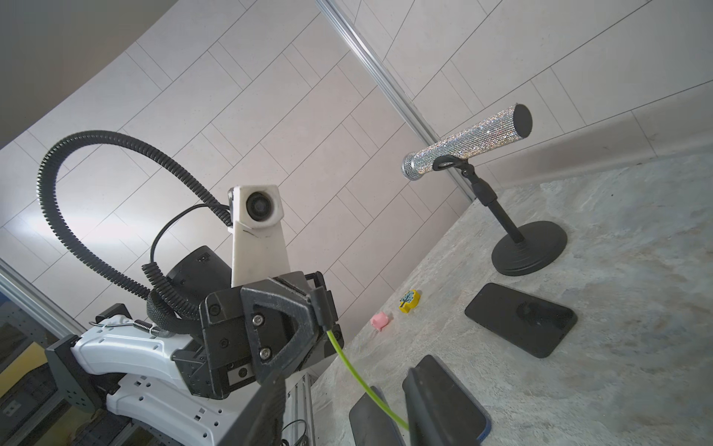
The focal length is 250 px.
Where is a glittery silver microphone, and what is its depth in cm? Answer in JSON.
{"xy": [506, 127], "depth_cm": 30.1}
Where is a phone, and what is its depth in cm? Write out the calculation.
Position in the image: (531, 321)
Opposite edges: (479, 291), (562, 338)
Apparent span = √((562 − 479)² + (338 − 291)²) = 95 px
True span ≈ 14.0 cm
Distance = focal length × true span ÷ apparent span = 250 × 14.0 ÷ 95 = 36.8 cm
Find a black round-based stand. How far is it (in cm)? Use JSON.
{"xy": [518, 259], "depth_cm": 42.1}
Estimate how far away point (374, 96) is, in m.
0.746
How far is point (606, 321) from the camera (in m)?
0.277
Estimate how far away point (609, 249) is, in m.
0.334
